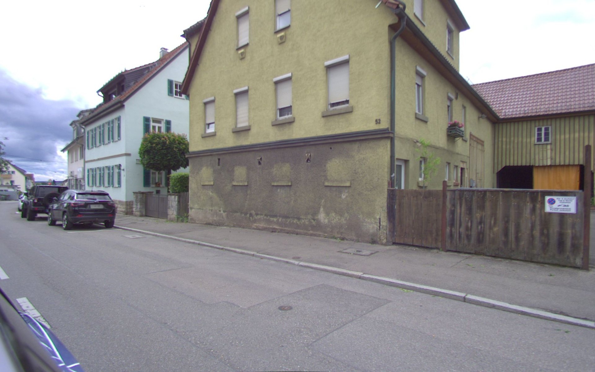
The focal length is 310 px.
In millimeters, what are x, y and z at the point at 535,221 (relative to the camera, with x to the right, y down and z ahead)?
(4724, 700, 6028)

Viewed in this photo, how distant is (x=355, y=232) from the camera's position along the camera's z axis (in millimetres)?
8598

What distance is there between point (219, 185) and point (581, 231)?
431 inches

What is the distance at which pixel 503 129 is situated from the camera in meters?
20.2

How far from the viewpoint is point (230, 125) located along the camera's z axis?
40.3 feet

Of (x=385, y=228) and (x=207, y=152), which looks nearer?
(x=385, y=228)

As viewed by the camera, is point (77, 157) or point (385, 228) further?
point (77, 157)

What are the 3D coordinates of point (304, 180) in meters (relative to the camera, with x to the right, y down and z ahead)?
(0.37, -0.13, 9.79)

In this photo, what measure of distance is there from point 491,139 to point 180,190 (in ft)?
63.7

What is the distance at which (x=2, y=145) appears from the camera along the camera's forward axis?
137 ft

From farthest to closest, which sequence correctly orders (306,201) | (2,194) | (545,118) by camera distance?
(2,194) > (545,118) > (306,201)

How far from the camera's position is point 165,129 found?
68.9 feet

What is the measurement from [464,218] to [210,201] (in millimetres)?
9562

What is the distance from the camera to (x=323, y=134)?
925cm

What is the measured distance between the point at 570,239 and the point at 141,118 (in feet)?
69.4

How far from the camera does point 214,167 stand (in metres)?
12.9

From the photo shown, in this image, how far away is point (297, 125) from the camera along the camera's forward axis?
9.95 metres

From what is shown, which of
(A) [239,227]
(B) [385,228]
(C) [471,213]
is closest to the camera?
(C) [471,213]

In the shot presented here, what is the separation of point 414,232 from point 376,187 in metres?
1.44

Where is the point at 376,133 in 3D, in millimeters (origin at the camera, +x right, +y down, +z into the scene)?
(2179, -1300, 8093)

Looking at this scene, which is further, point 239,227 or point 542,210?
point 239,227

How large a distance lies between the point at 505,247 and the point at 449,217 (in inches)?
45.9

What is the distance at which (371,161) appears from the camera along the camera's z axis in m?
8.27
